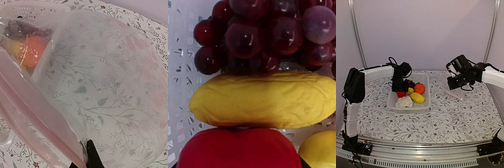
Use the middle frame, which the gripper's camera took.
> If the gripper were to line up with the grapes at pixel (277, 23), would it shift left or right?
right
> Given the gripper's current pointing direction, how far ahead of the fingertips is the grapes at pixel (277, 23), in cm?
1.3 cm
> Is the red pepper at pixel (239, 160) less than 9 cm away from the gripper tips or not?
yes
